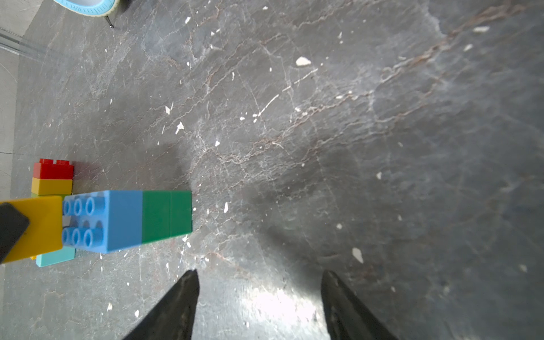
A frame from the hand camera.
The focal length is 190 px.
**Question:** Making a collage where they overlap and the real depth order is kept, which of the blue brick at pixel <104, 229> or the small yellow lego brick at pixel <44, 187> goes behind?
A. the blue brick B. the small yellow lego brick
**Answer:** B. the small yellow lego brick

**Question:** Which direction, right or left as seen in the image, should the green brick at pixel <180, 197> be nudged to get it closer to the small yellow lego brick at pixel <44, 187>?
A. left B. right
**Answer:** A. left

**Question:** A person faces the camera. To push the green brick at pixel <180, 197> toward the small yellow lego brick at pixel <44, 187>, which way should they slide it, their right or left?
A. left B. right
**Answer:** B. right

